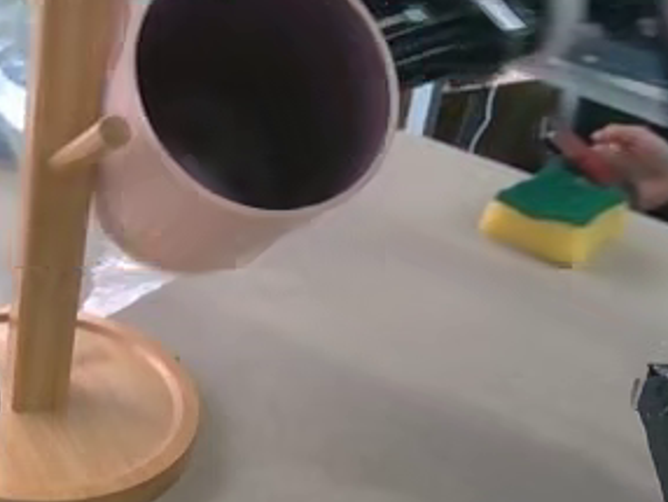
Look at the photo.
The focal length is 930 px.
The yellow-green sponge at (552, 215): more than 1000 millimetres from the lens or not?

No

